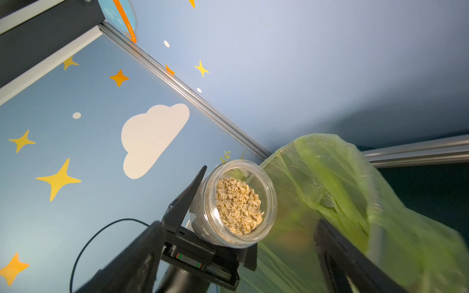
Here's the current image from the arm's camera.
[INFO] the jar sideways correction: 1.0 in left.
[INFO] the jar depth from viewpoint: 6.1 in.
